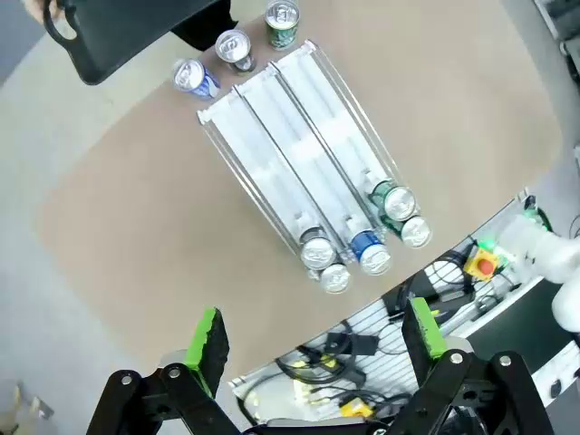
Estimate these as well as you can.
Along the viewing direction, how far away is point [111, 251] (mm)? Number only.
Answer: 623
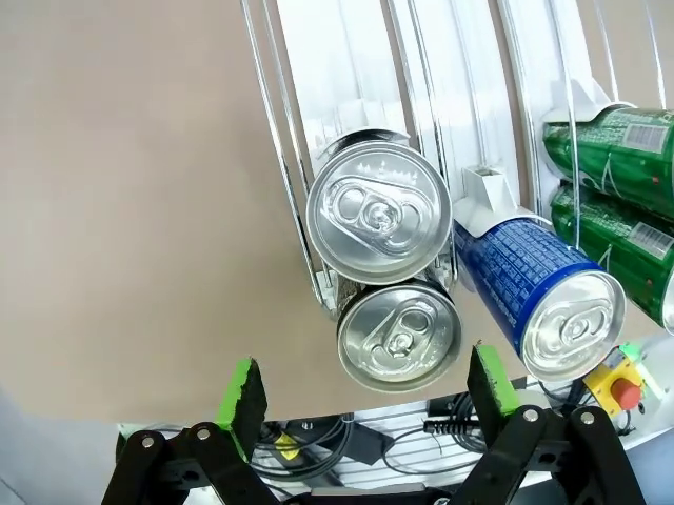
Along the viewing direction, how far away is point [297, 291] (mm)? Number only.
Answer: 283
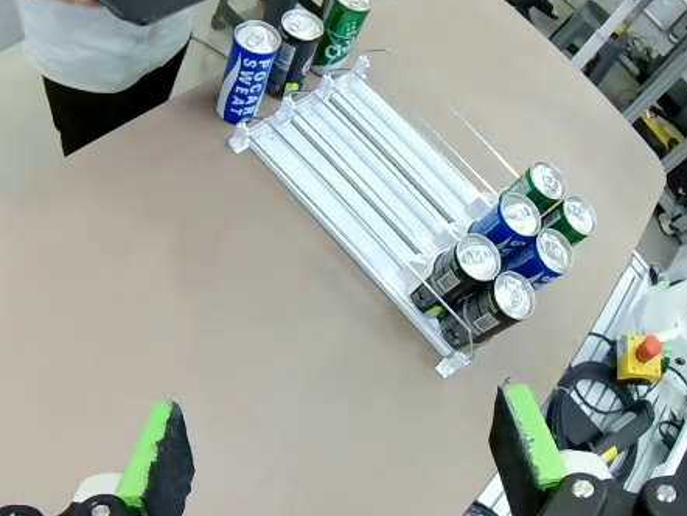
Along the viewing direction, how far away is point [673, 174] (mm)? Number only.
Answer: 2305
